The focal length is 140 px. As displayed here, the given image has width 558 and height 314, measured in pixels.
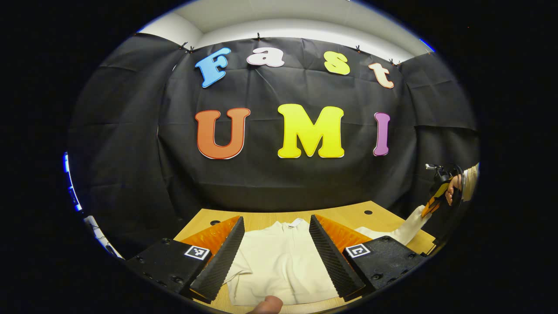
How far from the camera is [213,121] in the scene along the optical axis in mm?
660

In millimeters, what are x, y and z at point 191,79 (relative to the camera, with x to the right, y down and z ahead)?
(-545, -578, 609)

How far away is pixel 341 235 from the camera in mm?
95

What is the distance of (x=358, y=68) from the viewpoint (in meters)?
0.658

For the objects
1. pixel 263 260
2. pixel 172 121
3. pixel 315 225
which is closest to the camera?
pixel 315 225

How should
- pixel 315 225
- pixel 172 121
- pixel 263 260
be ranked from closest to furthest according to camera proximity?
1. pixel 315 225
2. pixel 263 260
3. pixel 172 121

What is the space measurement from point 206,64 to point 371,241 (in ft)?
3.531

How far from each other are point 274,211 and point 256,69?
36.56 inches

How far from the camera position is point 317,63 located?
2.121 feet

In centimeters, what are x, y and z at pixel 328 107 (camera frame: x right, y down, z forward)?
(27.4, -31.7, 66.6)

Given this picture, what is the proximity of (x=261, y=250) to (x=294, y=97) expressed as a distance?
0.798 m

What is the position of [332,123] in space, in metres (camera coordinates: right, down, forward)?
(0.291, -0.218, 0.675)

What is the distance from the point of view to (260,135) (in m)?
0.669

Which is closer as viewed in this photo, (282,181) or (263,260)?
(263,260)

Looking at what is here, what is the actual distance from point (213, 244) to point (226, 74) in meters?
0.887

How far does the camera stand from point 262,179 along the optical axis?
0.697m

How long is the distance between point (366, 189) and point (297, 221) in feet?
1.660

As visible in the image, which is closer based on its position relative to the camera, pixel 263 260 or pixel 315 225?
pixel 315 225

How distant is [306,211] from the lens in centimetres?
73.3

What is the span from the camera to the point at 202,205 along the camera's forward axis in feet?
2.393

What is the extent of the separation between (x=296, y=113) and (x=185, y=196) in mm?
849

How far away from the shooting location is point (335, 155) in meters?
0.693
